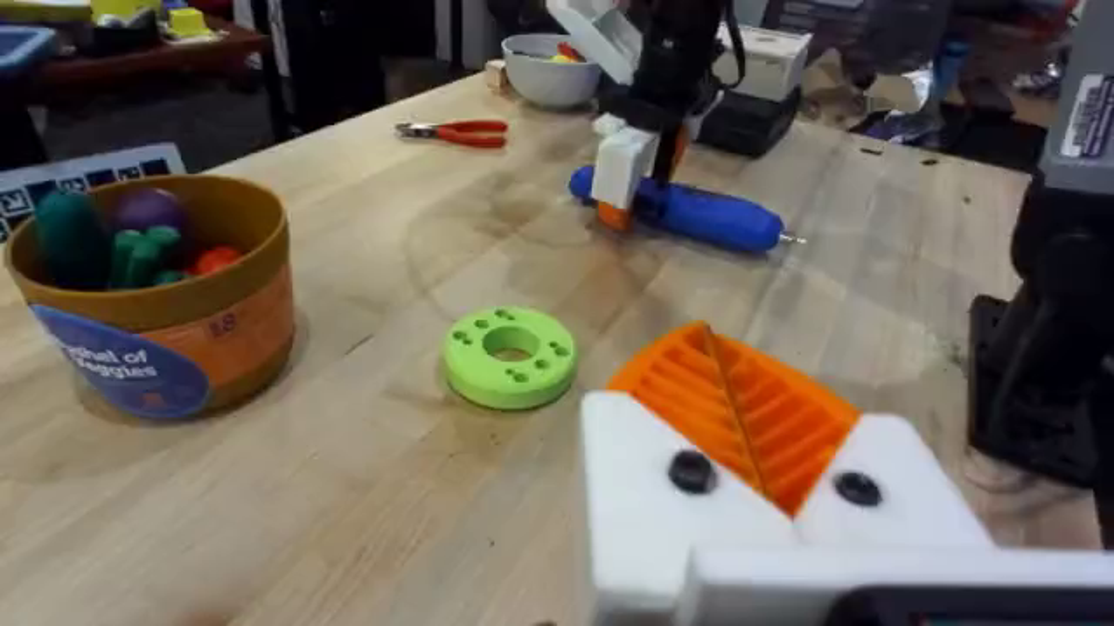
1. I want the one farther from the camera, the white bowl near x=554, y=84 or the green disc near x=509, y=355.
The white bowl
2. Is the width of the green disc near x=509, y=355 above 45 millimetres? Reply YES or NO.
YES
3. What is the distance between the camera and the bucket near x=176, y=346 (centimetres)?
33.5 centimetres
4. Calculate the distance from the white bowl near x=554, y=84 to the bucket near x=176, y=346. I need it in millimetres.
620 millimetres
